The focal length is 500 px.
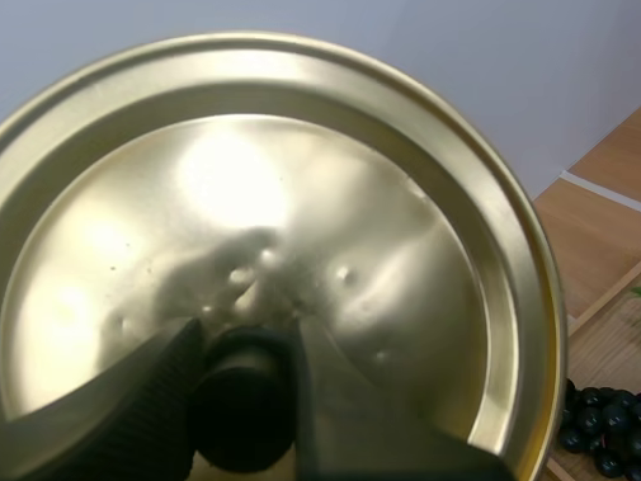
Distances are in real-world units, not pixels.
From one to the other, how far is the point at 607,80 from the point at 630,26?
6.3 centimetres

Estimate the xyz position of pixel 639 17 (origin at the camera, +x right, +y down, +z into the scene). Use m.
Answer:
(0.370, -0.260, 0.571)

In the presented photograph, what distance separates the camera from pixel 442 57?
441mm

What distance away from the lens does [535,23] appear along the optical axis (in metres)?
0.485

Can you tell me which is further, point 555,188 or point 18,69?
point 555,188

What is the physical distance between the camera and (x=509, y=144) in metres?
0.554

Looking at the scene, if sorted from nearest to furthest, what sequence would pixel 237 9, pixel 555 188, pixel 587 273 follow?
pixel 237 9 < pixel 587 273 < pixel 555 188

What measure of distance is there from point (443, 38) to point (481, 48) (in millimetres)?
52

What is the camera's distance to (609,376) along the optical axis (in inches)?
18.07

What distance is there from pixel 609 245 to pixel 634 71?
0.785ft

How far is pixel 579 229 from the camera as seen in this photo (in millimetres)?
578

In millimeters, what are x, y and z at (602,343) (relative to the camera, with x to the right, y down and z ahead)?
(269, 98, 480)

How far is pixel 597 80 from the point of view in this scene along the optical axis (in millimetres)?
586

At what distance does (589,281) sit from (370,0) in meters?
0.372

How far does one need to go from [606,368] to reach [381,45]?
357mm

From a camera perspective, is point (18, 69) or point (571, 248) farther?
point (571, 248)

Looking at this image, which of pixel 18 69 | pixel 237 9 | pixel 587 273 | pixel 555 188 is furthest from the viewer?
pixel 555 188

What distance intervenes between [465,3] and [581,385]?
1.185ft

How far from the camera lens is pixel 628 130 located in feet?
2.096

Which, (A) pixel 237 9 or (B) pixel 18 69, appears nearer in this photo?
(B) pixel 18 69

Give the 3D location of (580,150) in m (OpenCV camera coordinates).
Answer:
(0.333, -0.116, 0.635)

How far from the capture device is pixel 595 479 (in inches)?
16.34

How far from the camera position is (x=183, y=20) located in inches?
12.38
